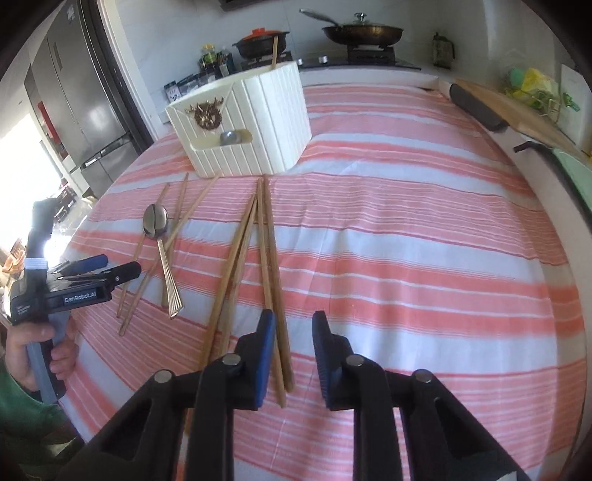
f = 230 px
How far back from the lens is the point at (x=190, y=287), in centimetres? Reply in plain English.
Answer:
The camera sees the point at (x=190, y=287) at a depth of 19 cm.
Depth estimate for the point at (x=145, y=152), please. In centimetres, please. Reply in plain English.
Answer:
From the lens, the point at (x=145, y=152) is about 51 cm away.
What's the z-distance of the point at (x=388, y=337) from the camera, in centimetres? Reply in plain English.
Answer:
The point at (x=388, y=337) is at a depth of 13 cm.
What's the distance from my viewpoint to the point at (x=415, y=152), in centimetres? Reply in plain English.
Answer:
The distance from the camera to the point at (x=415, y=152) is 24 cm.
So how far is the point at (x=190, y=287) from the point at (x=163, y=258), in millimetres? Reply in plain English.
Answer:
The vector from the point at (x=190, y=287) to the point at (x=163, y=258) has a length of 59 mm.
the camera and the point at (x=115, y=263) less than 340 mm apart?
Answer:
yes
